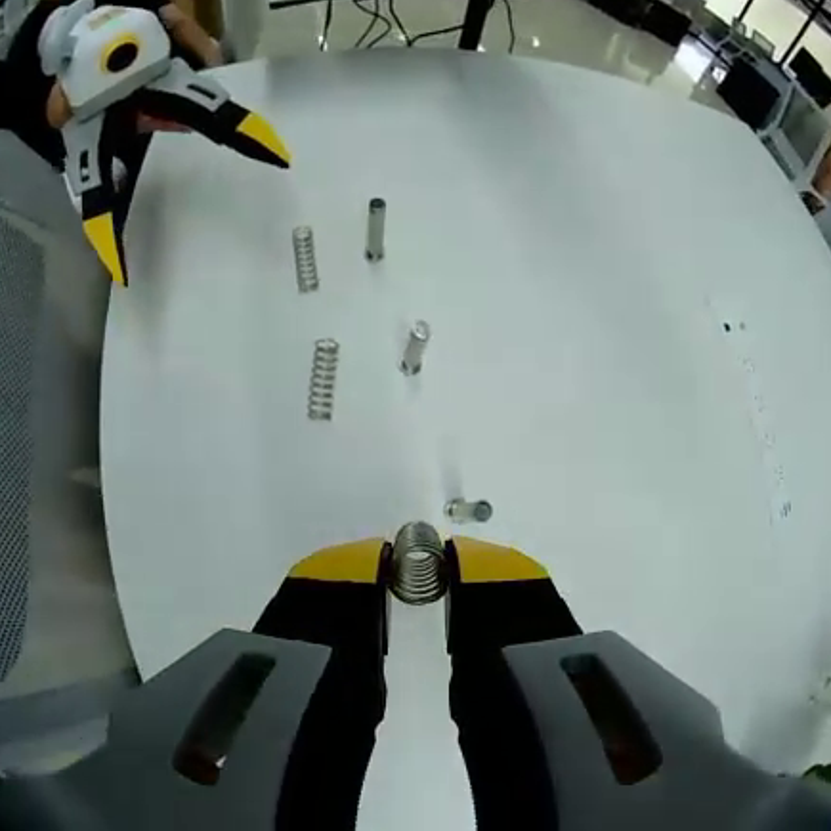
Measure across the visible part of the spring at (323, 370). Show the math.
Actual span ≈ 5.5 cm
Opposite edges: (318, 420), (327, 338)
Span in the image = √((327 - 318)² + (420 - 338)²) = 82 px
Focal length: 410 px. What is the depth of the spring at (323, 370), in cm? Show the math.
Distance = focal length · actual span / span in the image = 410 · 5.5 / 82 = 27.5 cm
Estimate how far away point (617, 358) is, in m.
0.300
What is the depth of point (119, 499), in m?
0.221
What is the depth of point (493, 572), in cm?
8.6
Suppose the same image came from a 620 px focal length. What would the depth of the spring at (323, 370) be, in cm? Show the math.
Distance = focal length · actual span / span in the image = 620 · 5.5 / 82 = 41.6 cm
